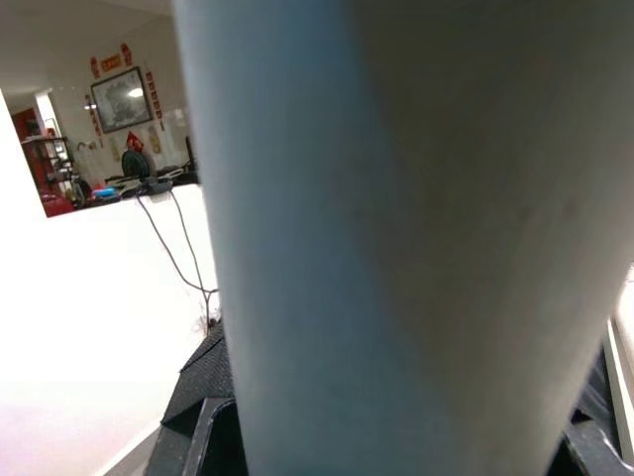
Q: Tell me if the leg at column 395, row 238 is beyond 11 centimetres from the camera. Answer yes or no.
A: No
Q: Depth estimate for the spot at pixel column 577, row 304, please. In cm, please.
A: 5 centimetres
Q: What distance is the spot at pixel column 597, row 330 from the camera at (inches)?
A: 2 inches
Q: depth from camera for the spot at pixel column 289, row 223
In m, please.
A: 0.05 metres
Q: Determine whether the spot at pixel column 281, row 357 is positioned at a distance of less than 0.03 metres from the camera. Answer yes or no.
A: No
